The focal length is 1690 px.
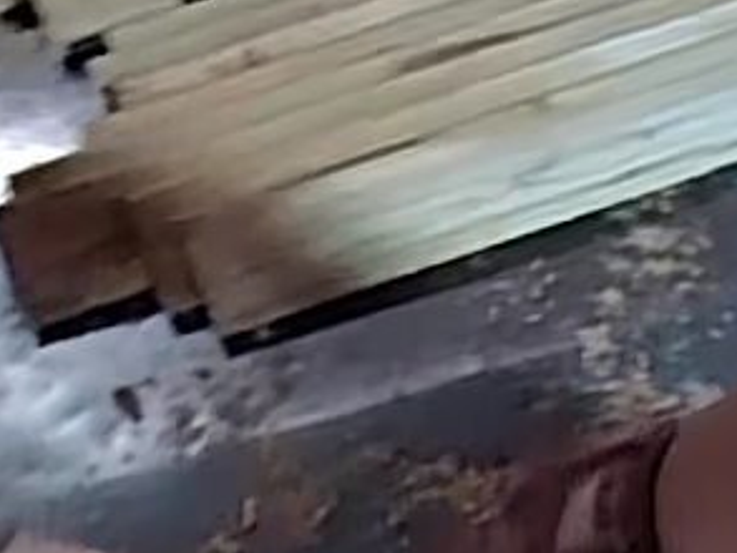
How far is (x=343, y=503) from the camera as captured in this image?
826mm

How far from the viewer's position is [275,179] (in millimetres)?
892

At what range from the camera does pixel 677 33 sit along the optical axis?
0.91 meters

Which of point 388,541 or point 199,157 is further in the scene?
point 199,157

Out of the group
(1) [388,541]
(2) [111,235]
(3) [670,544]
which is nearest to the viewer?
(3) [670,544]

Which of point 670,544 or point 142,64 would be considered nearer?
point 670,544

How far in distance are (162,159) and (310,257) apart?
0.10m

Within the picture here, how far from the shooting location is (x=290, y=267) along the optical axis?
0.89m

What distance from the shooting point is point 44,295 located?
922 millimetres

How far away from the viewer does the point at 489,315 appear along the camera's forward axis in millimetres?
882

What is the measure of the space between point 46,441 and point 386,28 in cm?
28.3

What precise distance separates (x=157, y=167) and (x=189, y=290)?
0.07 m

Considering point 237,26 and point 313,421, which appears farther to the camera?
point 237,26

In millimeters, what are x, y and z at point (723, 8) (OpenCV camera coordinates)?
(192, -145, 910)

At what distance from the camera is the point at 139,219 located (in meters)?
0.89

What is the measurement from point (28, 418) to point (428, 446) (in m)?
0.21

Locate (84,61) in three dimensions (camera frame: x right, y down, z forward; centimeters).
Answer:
(-16.2, -12.2, 98.5)

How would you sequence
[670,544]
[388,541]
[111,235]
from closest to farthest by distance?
[670,544] < [388,541] < [111,235]

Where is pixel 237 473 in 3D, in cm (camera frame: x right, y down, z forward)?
(-6.5, 9.9, 84.9)

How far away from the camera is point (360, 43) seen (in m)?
0.92

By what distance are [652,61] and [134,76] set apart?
28.3cm

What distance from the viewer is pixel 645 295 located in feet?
2.89

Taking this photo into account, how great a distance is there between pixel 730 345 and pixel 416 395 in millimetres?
164
